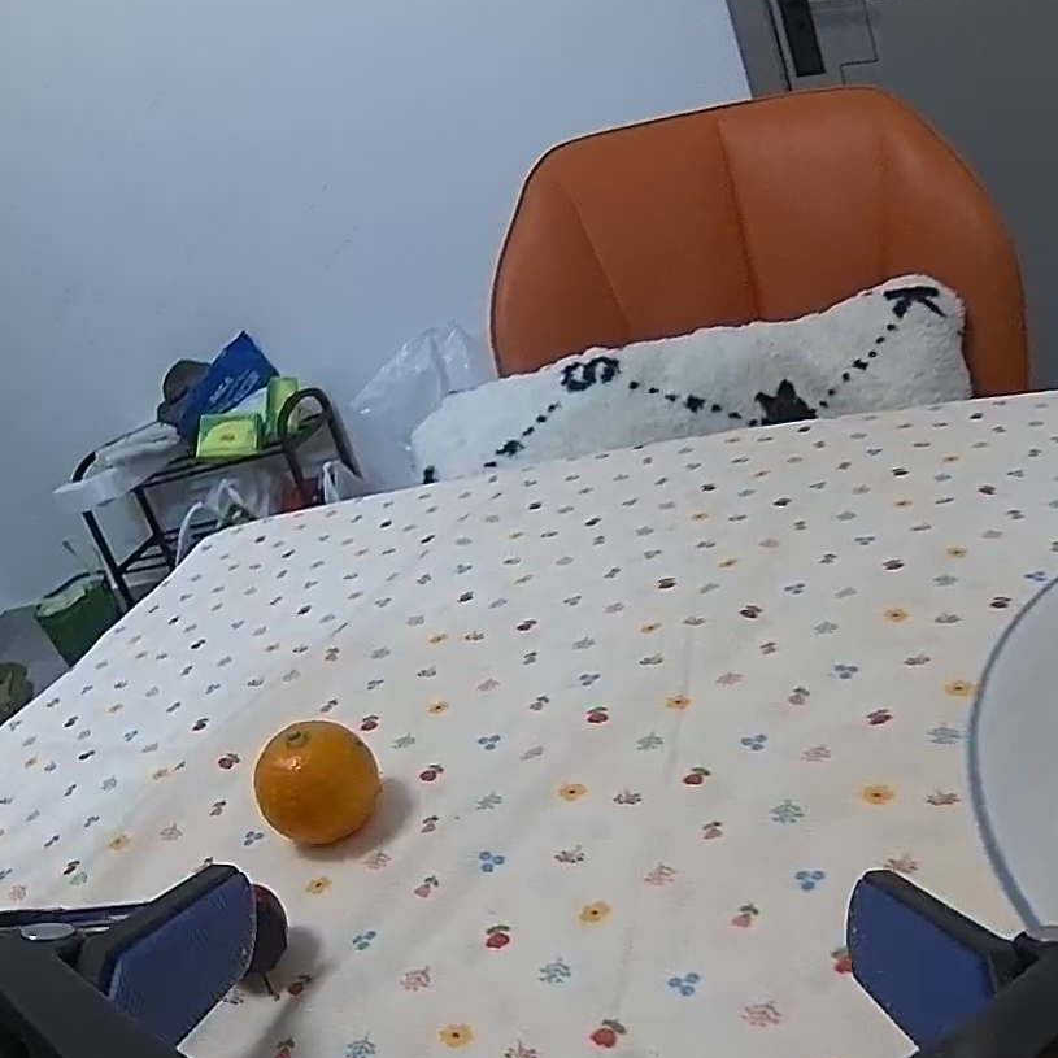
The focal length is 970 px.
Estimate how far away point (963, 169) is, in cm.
72.3
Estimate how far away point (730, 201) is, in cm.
83.9
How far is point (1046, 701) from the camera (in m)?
0.214
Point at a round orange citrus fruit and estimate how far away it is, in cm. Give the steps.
Location: (313, 780)
Edge pixels: (263, 818), (368, 748)
Apparent size = sqrt((368 - 263)^2 + (818 - 748)^2) = 126 px
Actual size ≈ 3.9 cm
Distance = focal length * actual size / apparent size = 970 * 3.9 / 126 = 30.0 cm
